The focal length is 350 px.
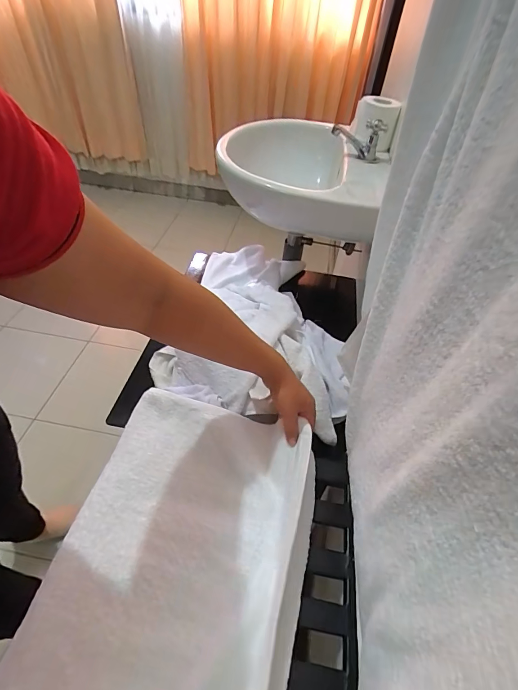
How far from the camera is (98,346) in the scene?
1.553 m

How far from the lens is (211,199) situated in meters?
2.351

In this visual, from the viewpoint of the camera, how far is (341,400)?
0.703 meters

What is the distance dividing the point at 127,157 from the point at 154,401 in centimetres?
223.3

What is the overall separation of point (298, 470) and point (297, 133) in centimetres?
85.2

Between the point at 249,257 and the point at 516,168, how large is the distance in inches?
33.35

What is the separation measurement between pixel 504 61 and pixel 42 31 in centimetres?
257.2

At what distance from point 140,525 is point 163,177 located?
91.91 inches

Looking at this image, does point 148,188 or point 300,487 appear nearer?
point 300,487

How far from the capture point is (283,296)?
33.33 inches

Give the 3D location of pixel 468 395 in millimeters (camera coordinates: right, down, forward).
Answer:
(135, 32, 227)

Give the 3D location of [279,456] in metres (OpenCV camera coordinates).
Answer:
(0.033, 0.176, 0.556)

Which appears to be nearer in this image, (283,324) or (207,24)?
(283,324)

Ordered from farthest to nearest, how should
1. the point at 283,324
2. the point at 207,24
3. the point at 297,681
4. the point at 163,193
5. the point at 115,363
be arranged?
the point at 163,193
the point at 207,24
the point at 115,363
the point at 283,324
the point at 297,681

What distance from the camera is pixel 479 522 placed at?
21.1 cm

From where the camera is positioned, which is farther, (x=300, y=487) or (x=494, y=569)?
(x=300, y=487)

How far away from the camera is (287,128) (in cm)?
94.5

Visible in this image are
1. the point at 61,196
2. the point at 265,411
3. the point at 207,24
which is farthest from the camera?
the point at 207,24

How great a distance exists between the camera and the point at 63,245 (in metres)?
0.243

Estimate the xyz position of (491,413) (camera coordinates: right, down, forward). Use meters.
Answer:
(0.128, 0.037, 0.194)

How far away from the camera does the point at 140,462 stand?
0.539 m

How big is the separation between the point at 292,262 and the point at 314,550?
0.751 m

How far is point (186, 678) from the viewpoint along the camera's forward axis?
39.0cm
